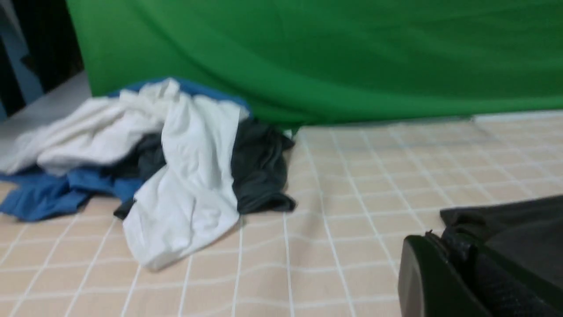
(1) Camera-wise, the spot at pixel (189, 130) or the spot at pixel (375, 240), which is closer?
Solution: The spot at pixel (375, 240).
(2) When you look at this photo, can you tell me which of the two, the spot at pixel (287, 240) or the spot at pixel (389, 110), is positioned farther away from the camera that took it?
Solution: The spot at pixel (389, 110).
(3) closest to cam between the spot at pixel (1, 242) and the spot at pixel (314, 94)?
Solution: The spot at pixel (1, 242).
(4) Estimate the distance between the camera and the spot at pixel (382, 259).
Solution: Approximately 37.5 cm.
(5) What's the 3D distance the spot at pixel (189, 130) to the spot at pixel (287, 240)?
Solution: Approximately 19.4 cm.
